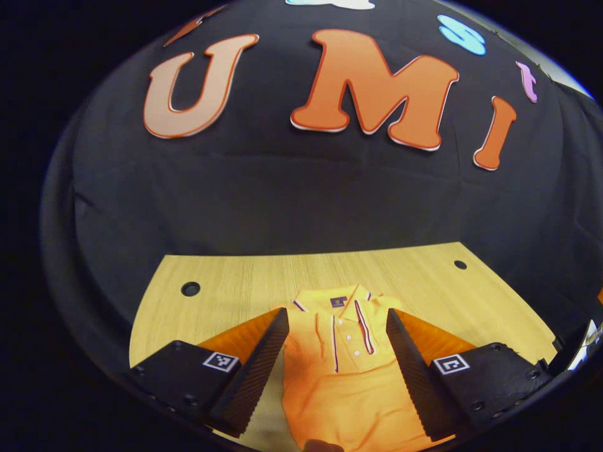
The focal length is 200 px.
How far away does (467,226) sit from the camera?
0.60 m

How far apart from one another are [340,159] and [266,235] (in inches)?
11.78

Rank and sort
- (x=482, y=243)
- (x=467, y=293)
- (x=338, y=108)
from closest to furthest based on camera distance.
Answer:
(x=338, y=108) → (x=467, y=293) → (x=482, y=243)

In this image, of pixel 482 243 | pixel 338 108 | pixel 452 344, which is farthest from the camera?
pixel 482 243

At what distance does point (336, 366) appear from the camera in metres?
0.28

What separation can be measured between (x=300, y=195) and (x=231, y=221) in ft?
0.66

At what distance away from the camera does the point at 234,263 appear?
1.877 ft

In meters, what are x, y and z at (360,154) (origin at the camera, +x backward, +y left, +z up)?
(-0.430, -0.133, 0.194)

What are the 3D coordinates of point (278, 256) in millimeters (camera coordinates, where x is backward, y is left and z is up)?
(-608, 72, -105)

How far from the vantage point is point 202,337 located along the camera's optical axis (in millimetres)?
334

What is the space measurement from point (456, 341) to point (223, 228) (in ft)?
1.82

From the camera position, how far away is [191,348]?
2.91 inches

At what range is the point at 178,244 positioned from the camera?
542 mm

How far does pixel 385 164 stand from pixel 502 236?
731 mm

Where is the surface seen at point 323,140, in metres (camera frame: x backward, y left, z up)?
(-0.408, -0.042, 0.216)

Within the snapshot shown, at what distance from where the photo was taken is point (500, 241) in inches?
22.30

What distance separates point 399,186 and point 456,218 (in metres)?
0.32

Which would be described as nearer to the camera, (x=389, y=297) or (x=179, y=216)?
(x=389, y=297)

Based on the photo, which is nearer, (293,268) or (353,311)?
(353,311)

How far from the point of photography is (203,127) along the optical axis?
365 mm

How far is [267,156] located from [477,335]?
711 mm

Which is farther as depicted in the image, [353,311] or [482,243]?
[482,243]

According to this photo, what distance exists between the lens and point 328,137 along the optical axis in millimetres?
404
